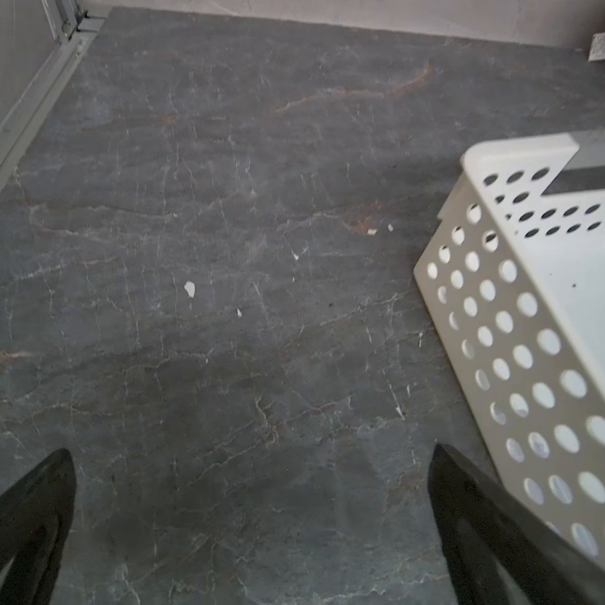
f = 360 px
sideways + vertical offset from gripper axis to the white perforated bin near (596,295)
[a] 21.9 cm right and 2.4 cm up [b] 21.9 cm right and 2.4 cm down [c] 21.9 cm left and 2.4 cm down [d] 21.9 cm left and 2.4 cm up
b
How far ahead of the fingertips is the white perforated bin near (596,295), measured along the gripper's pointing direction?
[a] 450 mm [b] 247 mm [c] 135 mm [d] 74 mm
c
